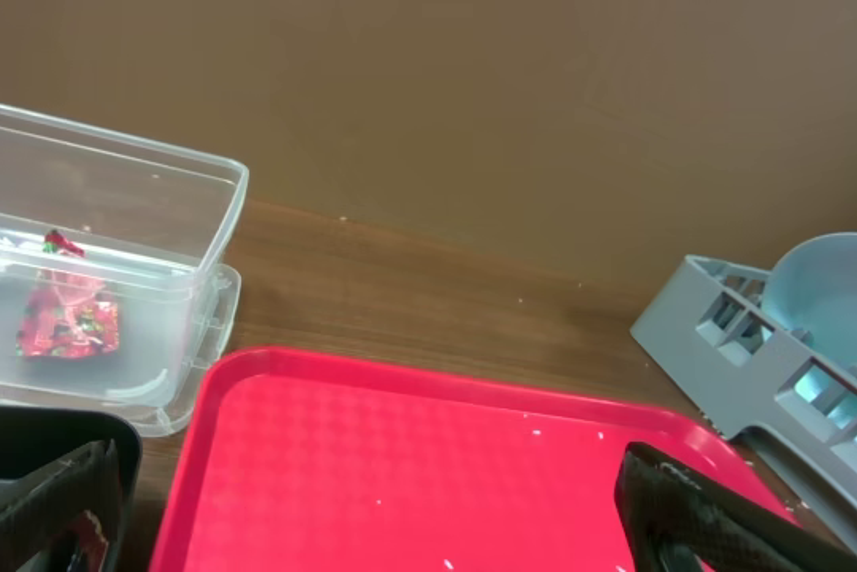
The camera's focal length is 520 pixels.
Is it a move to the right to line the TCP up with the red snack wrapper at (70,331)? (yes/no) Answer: no
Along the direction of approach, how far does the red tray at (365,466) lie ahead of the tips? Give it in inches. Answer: about 6 inches
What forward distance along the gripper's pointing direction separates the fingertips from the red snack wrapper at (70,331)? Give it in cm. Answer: about 16 centimeters
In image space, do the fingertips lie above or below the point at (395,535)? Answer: above
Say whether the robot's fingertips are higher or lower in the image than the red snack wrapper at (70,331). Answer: lower
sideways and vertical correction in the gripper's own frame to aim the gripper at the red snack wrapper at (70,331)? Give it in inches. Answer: left by 6 inches / down by 3 inches
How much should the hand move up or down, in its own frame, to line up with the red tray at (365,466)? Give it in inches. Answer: down by 6 inches
